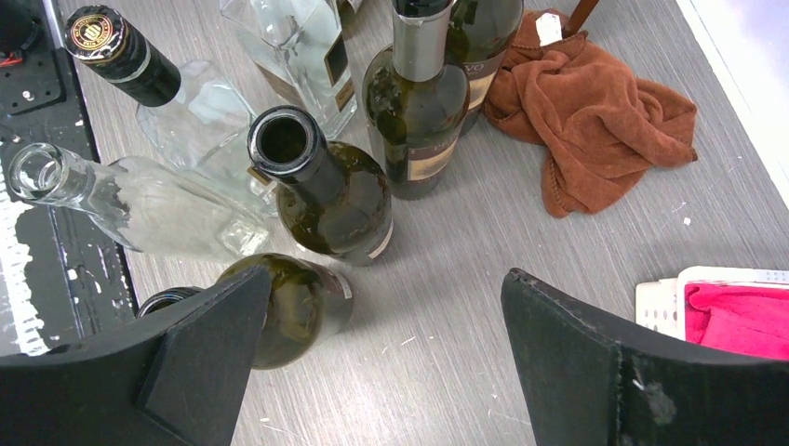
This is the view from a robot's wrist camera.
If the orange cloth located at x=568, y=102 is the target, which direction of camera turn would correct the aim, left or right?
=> right
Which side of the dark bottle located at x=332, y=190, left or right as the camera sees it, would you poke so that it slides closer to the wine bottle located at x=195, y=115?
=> right
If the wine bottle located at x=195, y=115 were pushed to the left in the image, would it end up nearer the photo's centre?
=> no
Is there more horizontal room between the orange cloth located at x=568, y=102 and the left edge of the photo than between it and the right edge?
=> yes
